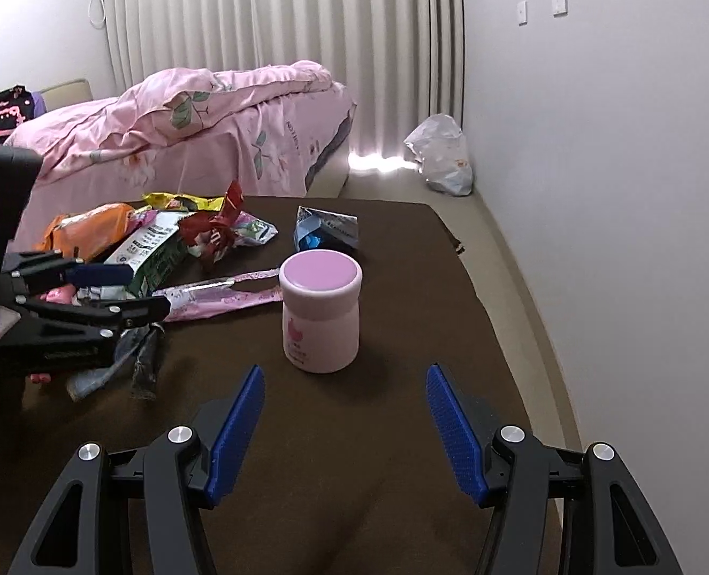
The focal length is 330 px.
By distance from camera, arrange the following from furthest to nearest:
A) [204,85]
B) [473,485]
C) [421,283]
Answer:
[204,85] → [421,283] → [473,485]

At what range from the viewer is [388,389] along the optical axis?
0.205 metres

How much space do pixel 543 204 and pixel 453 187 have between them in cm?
81.7

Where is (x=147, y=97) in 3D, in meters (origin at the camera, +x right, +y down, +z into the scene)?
(-0.337, -0.314, 0.399)

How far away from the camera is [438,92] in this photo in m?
1.822

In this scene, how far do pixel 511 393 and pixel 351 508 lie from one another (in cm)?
13.2

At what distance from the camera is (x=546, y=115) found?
76.6 cm

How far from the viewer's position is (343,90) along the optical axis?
1.414m

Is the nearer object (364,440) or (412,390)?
(364,440)

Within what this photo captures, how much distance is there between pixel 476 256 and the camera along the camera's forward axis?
1209 millimetres

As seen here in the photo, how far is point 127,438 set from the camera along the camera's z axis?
0.154 m

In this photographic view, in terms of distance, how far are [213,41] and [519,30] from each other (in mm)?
2015

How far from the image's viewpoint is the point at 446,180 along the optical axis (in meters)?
1.635

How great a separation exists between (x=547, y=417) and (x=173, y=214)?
0.847 metres

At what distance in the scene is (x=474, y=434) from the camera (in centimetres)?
7.6

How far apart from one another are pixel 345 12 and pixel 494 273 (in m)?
1.838

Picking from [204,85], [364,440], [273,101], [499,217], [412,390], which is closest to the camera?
[364,440]

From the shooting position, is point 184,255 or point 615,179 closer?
point 184,255

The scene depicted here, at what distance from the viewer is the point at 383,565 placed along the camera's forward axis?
0.376ft

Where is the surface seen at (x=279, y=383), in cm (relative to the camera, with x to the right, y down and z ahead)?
(-4.8, 6.2, 20.4)

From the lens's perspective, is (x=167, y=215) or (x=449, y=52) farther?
(x=449, y=52)

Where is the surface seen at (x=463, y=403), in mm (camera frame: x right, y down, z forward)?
(32, 34, 90)

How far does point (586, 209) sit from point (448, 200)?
3.412 ft
